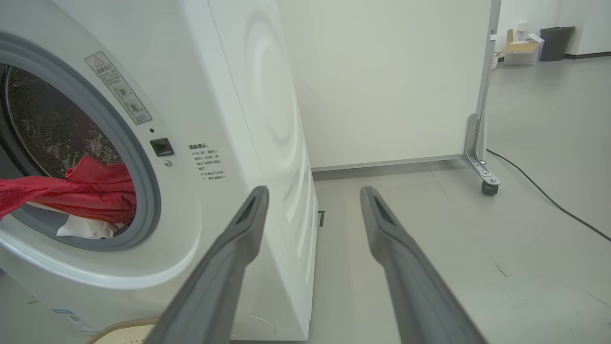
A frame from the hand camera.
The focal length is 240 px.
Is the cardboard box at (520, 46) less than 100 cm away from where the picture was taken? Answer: nope
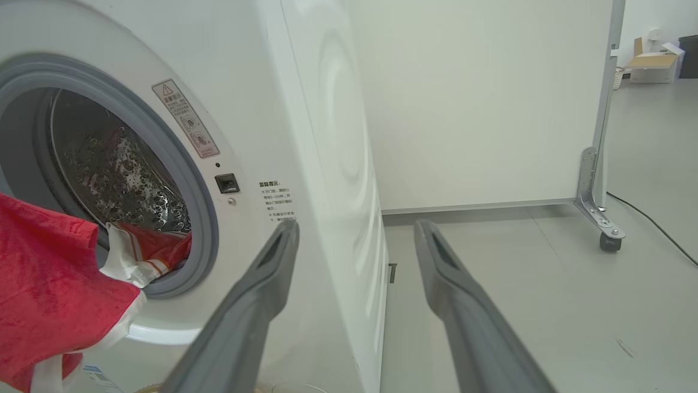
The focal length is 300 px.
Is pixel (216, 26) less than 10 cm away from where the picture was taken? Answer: nope
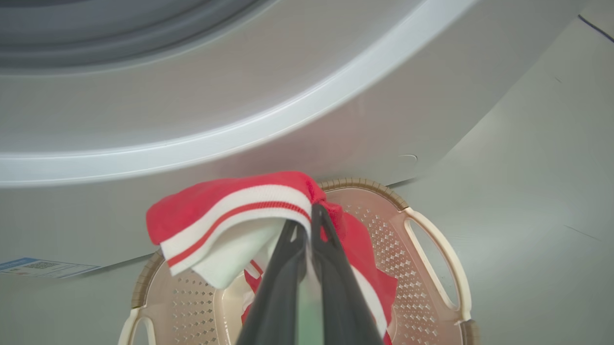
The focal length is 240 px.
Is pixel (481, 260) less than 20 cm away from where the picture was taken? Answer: nope
